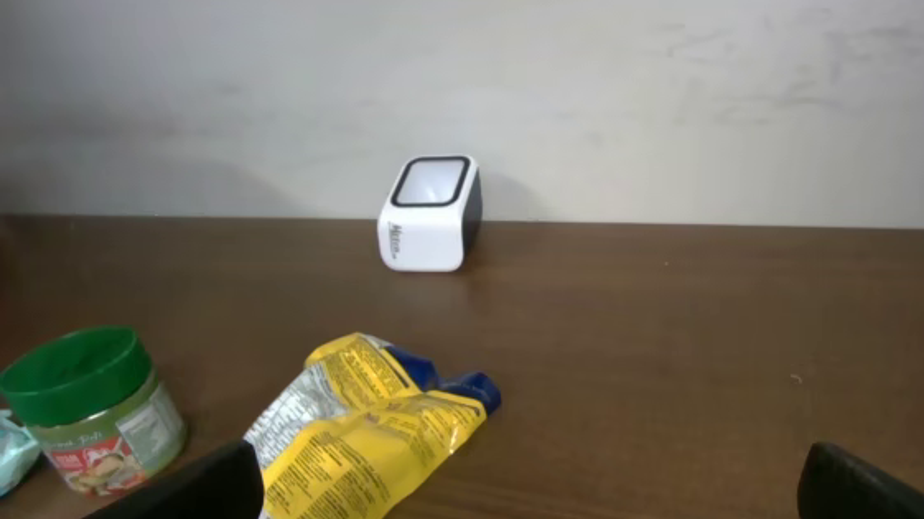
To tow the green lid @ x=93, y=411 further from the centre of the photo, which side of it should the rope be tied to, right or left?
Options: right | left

left

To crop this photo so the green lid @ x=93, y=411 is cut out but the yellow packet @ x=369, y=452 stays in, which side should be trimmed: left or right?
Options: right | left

left

